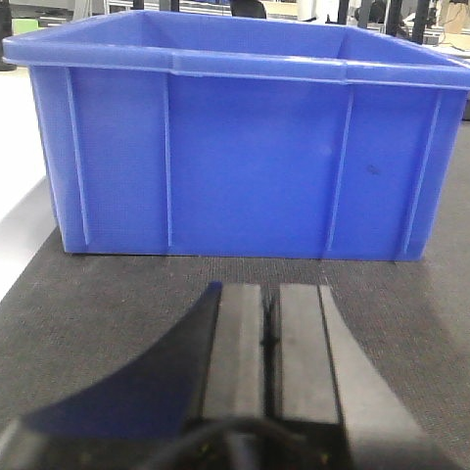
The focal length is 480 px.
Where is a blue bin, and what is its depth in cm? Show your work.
Location: (222, 136)
Edge pixels: (41, 130), (454, 139)
Apparent span = √((454 − 41)² + (139 − 130)²) = 413 px
True span ≈ 31.8 cm
Distance from the camera = focal length × true span / apparent span = 480 × 31.8 / 413 = 37.0 cm
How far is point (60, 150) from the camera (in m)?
0.372
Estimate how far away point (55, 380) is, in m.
0.284
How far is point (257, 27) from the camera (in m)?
0.733
